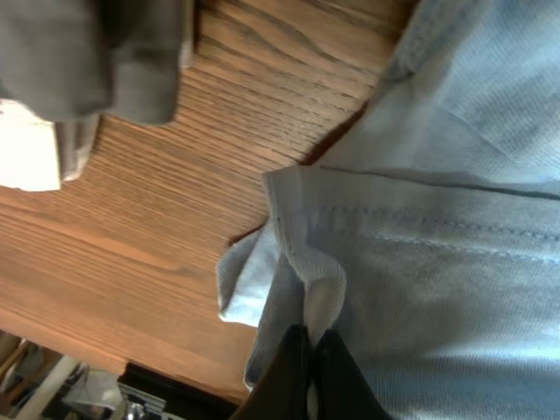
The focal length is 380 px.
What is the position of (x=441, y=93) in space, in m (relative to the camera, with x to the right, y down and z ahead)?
(0.045, -0.032, 0.101)

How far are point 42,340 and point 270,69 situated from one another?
0.433 meters

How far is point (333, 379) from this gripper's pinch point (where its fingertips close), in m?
0.030

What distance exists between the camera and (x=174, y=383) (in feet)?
1.233

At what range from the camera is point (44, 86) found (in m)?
0.075

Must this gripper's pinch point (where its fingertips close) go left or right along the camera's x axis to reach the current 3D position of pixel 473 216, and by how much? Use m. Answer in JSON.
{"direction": "right", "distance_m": 0.054}

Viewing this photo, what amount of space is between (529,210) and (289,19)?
95 millimetres

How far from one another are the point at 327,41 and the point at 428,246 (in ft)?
0.233

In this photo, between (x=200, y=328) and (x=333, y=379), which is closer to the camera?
(x=333, y=379)

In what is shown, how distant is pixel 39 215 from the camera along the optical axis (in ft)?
0.798

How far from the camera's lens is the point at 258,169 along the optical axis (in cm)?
15.8

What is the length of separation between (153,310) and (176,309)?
0.082ft

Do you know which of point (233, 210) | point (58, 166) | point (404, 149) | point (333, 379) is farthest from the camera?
point (233, 210)

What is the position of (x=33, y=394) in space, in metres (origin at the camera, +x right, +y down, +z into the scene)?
(-0.775, 0.585, 1.261)

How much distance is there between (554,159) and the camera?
0.103 m

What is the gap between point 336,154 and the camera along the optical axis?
0.130m

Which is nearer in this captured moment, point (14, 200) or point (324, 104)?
point (324, 104)

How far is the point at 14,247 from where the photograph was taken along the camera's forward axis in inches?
11.32

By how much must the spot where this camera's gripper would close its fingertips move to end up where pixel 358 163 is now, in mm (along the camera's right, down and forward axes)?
(19, -49, 31)

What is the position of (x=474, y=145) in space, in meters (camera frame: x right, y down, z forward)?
(0.059, -0.020, 0.109)

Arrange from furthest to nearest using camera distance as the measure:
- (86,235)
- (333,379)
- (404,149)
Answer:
(86,235)
(404,149)
(333,379)

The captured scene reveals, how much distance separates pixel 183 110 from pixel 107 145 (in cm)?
5.0

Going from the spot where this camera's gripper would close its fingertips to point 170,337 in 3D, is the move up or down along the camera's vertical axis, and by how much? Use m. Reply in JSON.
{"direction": "down", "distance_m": 0.067}

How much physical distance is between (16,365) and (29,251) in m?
1.933

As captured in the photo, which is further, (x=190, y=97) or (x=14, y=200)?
(x=14, y=200)

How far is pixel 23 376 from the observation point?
181.4cm

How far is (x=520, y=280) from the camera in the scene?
4.47 inches
